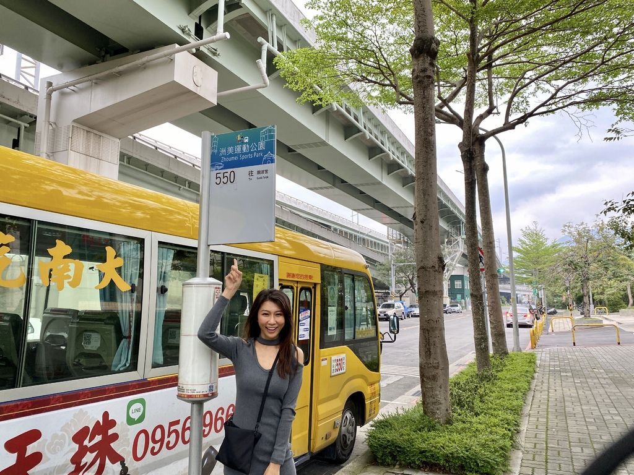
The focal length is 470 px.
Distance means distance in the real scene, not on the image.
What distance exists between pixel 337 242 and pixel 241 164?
122ft

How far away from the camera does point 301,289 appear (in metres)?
5.14

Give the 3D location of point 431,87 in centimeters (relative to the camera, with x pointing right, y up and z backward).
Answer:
(151, 197, -616)

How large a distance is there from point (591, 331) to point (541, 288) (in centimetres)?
2548

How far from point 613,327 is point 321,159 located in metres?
21.8

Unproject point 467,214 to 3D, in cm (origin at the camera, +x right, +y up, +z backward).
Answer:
(324, 50, -1016)

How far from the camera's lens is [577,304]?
244 ft

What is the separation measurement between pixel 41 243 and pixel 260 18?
1007cm

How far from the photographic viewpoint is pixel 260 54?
510 inches

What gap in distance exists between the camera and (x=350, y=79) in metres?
10.2

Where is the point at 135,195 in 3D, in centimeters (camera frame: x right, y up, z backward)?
(-134, 31, -348)

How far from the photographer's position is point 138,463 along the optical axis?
319 cm

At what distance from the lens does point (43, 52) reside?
10344 mm

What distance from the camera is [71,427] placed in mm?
2793

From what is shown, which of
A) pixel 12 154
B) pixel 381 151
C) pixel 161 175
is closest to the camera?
pixel 12 154

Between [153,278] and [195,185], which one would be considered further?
[195,185]

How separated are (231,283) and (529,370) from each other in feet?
31.4

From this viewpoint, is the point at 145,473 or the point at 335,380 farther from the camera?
the point at 335,380

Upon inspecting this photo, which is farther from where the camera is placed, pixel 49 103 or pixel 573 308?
pixel 573 308

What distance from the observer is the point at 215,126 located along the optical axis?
51.1 feet

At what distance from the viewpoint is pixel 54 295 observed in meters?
2.84

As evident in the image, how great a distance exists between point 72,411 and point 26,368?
1.24ft

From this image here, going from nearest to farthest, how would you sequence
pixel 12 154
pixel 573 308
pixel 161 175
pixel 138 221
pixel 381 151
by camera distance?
pixel 12 154, pixel 138 221, pixel 161 175, pixel 381 151, pixel 573 308
